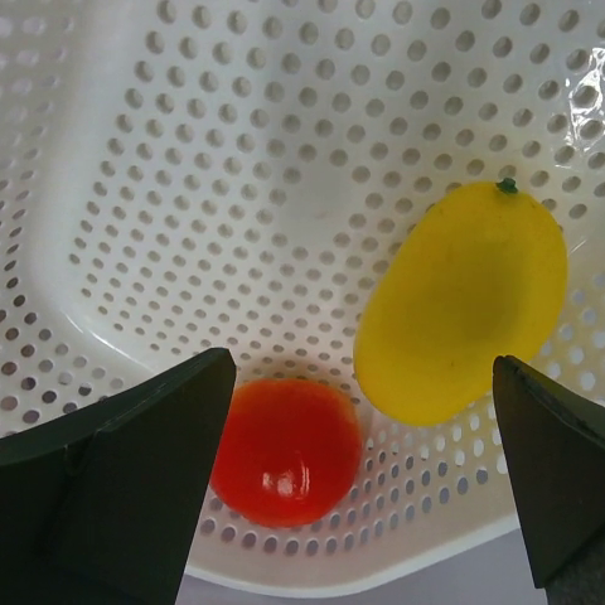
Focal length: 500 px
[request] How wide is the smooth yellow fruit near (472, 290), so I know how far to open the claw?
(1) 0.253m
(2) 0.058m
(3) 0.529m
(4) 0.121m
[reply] 2
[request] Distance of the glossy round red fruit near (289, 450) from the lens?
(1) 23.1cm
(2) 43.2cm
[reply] 1
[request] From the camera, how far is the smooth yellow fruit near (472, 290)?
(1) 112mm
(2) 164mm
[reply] 2
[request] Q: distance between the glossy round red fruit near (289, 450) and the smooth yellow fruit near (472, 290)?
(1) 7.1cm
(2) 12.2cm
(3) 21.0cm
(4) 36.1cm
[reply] 2
